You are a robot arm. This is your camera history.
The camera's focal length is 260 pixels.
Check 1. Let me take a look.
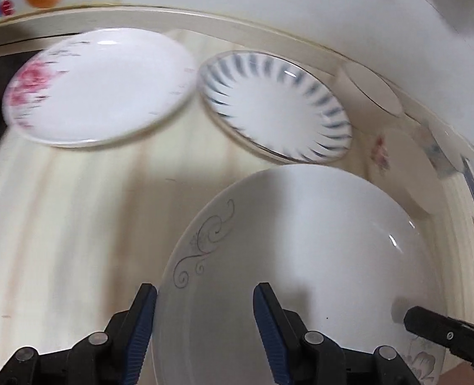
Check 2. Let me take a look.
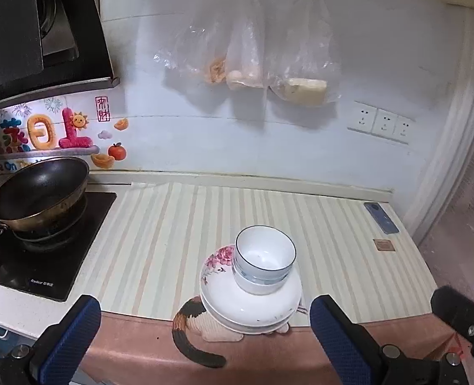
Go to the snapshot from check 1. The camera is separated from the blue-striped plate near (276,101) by 308 mm.
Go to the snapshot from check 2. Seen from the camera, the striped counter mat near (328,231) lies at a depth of 701 mm.
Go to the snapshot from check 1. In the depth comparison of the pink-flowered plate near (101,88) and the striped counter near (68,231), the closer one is the striped counter.
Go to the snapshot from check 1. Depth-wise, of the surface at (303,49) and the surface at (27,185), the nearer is the surface at (27,185).
